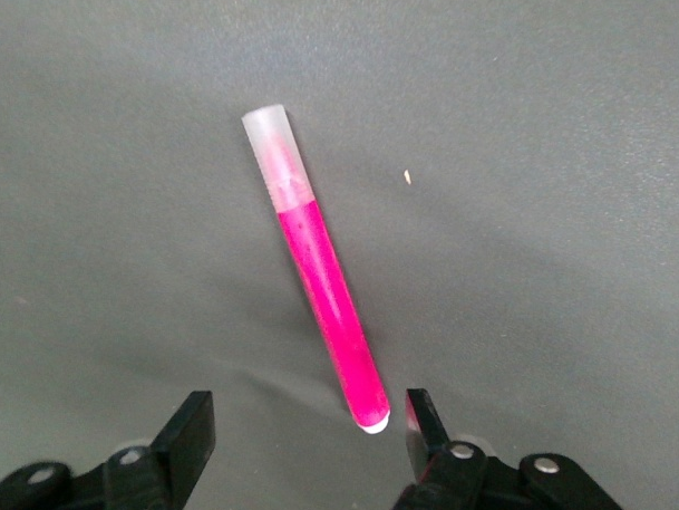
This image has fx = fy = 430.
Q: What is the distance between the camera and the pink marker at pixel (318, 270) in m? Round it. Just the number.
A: 0.16
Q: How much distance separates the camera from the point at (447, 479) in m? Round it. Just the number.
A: 0.10
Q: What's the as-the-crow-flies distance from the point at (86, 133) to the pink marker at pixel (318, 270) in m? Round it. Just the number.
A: 0.10
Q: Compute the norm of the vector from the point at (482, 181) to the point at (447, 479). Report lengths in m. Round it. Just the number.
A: 0.10
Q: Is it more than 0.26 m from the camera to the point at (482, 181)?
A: no
